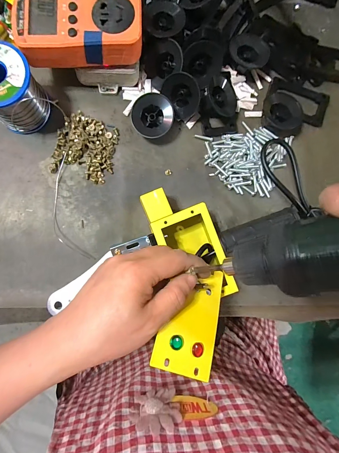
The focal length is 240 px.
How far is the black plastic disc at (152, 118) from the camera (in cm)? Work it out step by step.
Edge pixels: (152, 92), (152, 139)
True size ≈ 5.6 cm
Apparent size = 139 - 92 = 47 px
Depth = focal length × true size / apparent size = 240 × 5.6 / 47 = 28.6 cm
